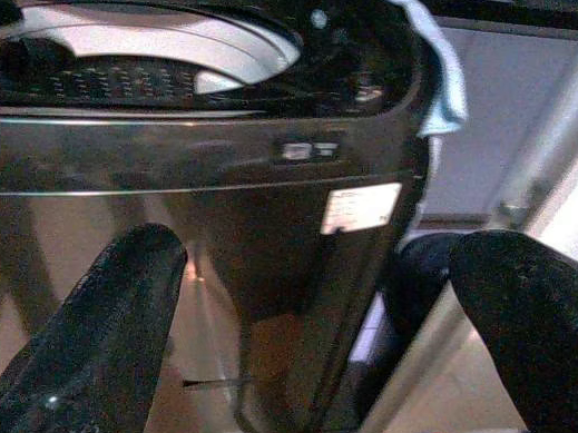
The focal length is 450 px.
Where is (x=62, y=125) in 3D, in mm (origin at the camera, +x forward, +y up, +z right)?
(261, 54, -133)

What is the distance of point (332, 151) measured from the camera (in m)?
0.310

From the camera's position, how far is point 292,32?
0.585 metres

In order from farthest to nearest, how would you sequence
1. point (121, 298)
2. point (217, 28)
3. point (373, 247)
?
1. point (217, 28)
2. point (373, 247)
3. point (121, 298)

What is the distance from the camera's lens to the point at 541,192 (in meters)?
0.269

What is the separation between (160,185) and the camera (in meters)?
0.296

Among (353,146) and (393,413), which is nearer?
(353,146)

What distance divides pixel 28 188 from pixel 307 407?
44.7cm

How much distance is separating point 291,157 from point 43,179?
0.159m

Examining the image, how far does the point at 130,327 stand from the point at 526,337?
67 mm

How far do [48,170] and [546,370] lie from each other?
0.285 meters

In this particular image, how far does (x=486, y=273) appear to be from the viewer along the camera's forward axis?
9.0 centimetres

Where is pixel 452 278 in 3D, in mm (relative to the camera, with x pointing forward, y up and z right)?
(105, -15, 38)

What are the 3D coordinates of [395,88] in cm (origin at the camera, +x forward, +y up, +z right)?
(32.4, 9.3, 7.7)

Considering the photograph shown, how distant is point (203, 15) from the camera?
63.2 cm

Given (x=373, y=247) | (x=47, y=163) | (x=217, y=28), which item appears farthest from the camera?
(x=217, y=28)

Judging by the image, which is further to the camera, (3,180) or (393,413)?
(393,413)

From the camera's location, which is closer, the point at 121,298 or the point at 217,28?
the point at 121,298

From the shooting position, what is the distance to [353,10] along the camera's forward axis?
0.431m

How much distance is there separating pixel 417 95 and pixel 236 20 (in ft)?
1.309

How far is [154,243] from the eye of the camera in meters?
0.090

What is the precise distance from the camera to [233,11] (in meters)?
0.638

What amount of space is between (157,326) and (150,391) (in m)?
0.011
